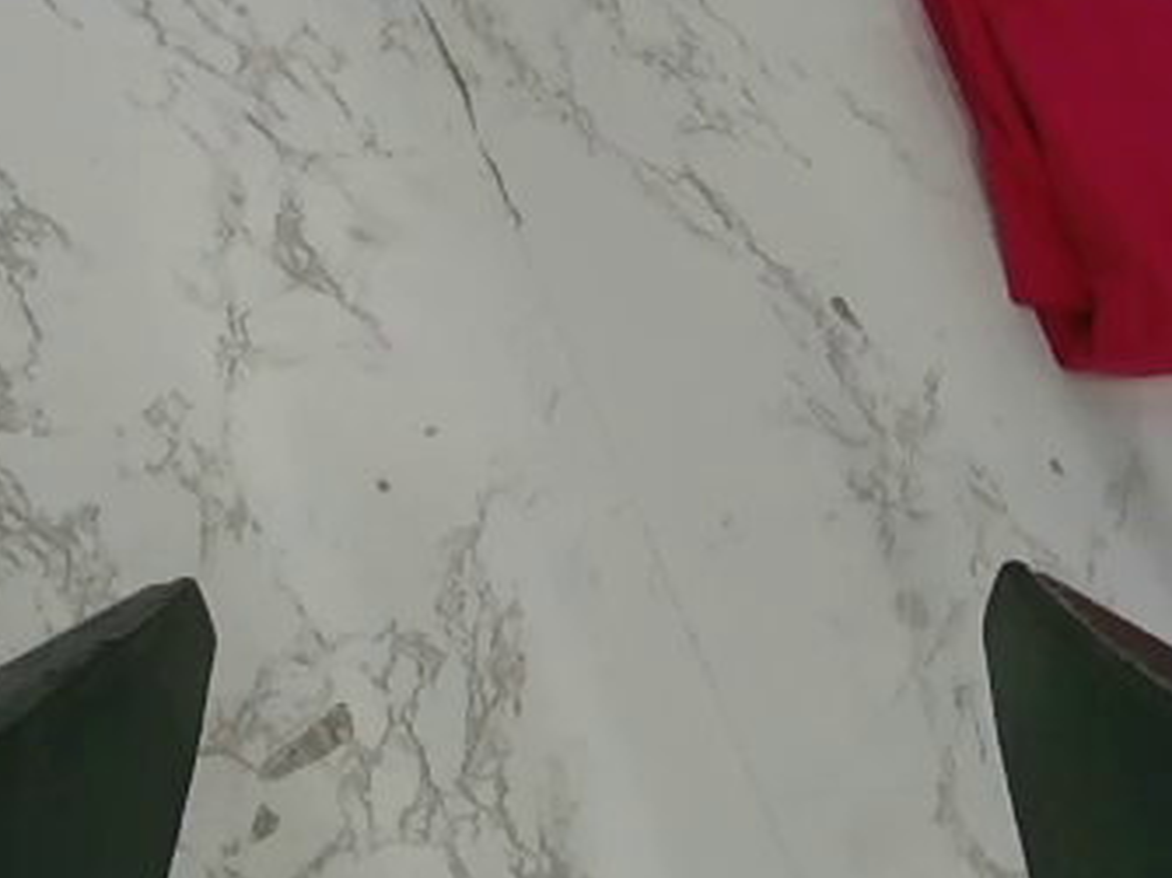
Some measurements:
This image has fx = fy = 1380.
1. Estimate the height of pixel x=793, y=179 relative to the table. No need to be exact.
Approx. 0 inches.
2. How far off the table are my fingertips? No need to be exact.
Approx. 7 inches.
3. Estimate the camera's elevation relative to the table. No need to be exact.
Approx. 12 inches.
